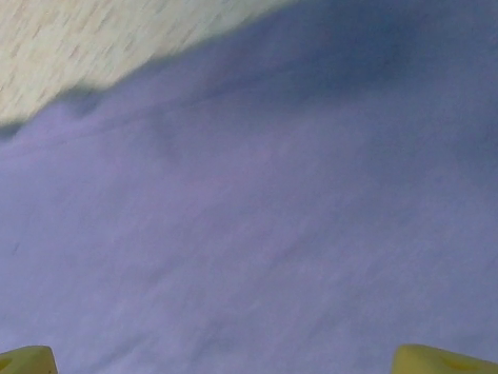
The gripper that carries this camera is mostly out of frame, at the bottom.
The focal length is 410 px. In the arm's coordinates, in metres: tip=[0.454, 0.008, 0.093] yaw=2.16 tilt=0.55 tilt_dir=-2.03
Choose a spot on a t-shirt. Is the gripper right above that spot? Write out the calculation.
T-shirt: pixel (310, 193)
Spot straight below the gripper: (279, 299)
Gap right in the image ≈ 0.013 m
Gap up in the image ≈ 0.043 m
Image right, in the arm's axes = (cos(yaw), sin(yaw)) = (cos(2.16), sin(2.16)) = (-0.556, 0.831)
Image up, in the arm's axes = (-sin(yaw), cos(yaw)) = (-0.831, -0.556)
Move = gap right × image right + gap up × image up = 0.013 × (-0.556, 0.831) + 0.043 × (-0.831, -0.556) = (-0.043, -0.013) m
Target = tip + move = (0.454, 0.008) + (-0.043, -0.013) = (0.411, -0.005) m
Distance to move = √((-0.043)² + (-0.013)²) = 0.045 m
Lined up (within 0.02 m)? 0.045 ≥ 0.02, so no
